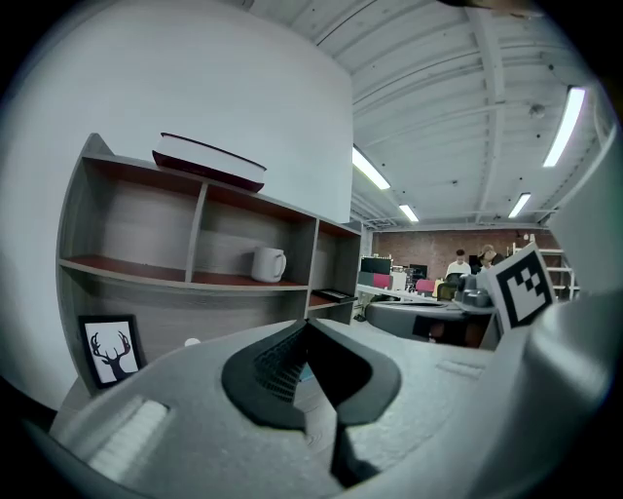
**Point x=364, y=134 — depth?**
1.726 m

**What's the depth of point x=432, y=158 in this frame?**
1.773 m

**i need the depth for point x=212, y=176**
0.247 m

**Camera distance of point x=346, y=172?**
0.741 m

**please estimate depth for point x=192, y=143**
0.190 m

